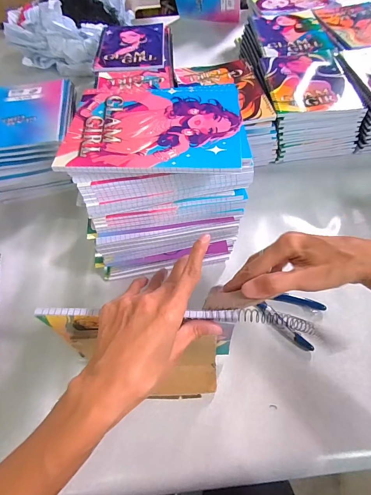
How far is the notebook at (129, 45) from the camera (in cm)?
70.6
